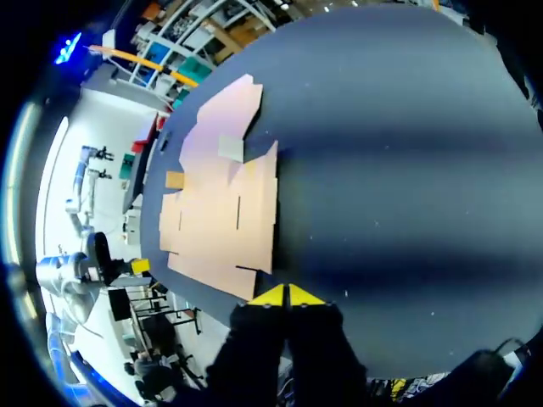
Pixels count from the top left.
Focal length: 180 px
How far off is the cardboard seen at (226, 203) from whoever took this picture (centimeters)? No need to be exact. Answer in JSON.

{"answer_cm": 25}

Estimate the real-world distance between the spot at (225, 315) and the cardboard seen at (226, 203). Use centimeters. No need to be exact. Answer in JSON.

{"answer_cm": 17}

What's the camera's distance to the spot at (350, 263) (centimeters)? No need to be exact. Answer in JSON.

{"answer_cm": 15}

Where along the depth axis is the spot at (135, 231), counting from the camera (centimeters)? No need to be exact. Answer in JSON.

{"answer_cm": 203}

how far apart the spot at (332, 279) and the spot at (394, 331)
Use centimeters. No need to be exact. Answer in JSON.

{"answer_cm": 8}

